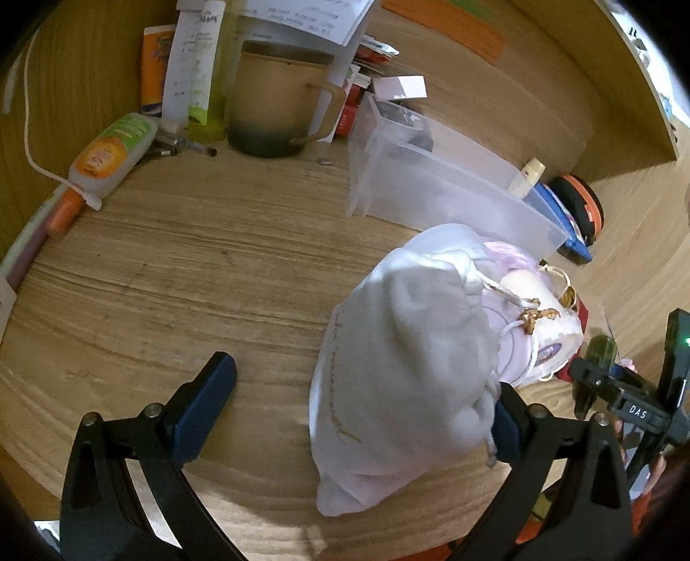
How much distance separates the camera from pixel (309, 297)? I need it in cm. Close to 16 cm.
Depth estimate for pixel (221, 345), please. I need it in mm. Approximately 122 mm.
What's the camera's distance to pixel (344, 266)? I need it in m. Its depth is about 0.18 m.
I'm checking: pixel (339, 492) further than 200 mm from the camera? nope
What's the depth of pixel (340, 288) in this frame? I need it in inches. Looks like 7 in.
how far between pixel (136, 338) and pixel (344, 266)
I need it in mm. The distance is about 139 mm.
